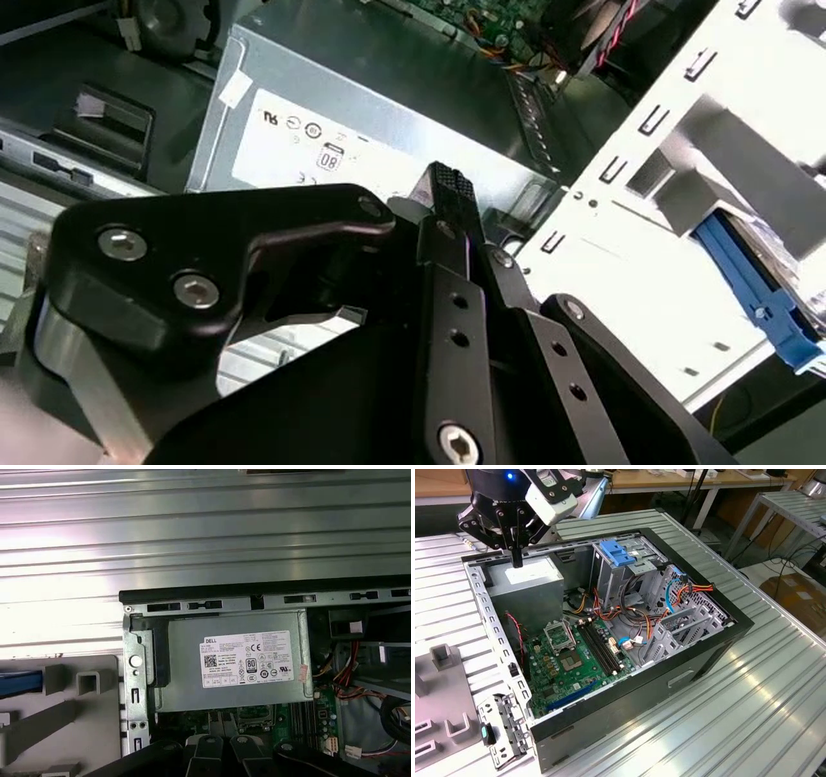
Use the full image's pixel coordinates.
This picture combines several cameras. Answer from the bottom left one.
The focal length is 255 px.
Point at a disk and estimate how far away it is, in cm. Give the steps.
Position in the image: (20, 682)
Opposite edges: (20, 672), (22, 694)
Size in the image = sqrt((22 - 20)^2 + (694 - 672)^2) = 22 px
Physical size: about 2.6 cm
Distance = focal length * physical size / size in the image = 255 * 2.6 / 22 = 30.1 cm
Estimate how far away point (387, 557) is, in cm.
38.7
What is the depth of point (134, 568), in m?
0.377
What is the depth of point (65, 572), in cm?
37.5
